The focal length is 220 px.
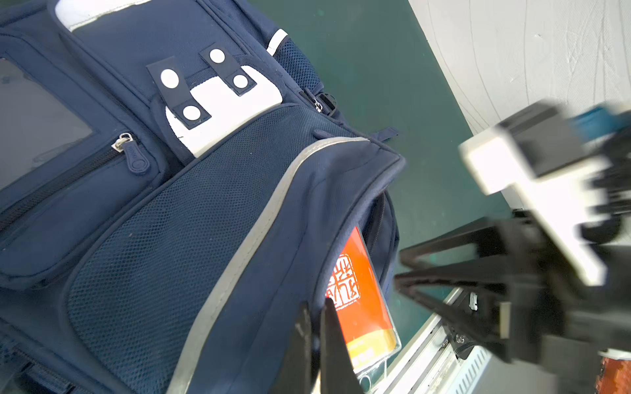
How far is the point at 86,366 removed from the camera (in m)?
0.124

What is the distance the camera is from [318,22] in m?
0.405

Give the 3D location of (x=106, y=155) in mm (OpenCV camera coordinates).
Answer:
(-154, -25, 164)

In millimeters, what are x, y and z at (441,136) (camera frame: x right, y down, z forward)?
(288, -114, 495)

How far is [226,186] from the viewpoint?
18.2 cm

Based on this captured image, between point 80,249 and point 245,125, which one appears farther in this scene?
point 245,125

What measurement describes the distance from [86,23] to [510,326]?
1.242 feet

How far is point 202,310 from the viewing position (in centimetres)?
13.9

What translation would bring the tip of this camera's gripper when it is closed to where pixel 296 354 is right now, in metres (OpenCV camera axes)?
(-0.004, -0.005, -0.029)

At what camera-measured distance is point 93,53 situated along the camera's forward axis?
17.9 centimetres

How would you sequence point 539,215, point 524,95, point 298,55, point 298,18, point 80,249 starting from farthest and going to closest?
point 524,95
point 298,18
point 298,55
point 80,249
point 539,215

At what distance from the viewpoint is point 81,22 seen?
0.182 metres

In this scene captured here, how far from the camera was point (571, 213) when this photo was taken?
0.116 m

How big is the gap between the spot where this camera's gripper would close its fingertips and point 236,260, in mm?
76

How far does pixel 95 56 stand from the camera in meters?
0.179

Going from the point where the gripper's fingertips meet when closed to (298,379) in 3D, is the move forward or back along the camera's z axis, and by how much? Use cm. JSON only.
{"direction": "back", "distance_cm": 3.6}

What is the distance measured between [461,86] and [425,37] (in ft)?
0.500

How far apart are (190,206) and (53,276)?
86 millimetres

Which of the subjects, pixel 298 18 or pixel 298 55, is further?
pixel 298 18

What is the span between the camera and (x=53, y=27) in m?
0.175

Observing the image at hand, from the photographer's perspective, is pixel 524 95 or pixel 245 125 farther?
pixel 524 95

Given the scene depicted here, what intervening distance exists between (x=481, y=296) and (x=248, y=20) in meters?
0.350

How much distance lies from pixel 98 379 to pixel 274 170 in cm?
16.1

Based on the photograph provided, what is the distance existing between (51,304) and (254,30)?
297 mm

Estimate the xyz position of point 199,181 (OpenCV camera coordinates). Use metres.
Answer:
(-0.092, -0.008, 0.180)

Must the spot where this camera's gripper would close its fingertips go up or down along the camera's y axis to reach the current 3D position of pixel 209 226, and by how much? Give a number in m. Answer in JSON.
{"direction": "up", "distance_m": 0.026}

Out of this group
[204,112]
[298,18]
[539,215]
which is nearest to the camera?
[539,215]
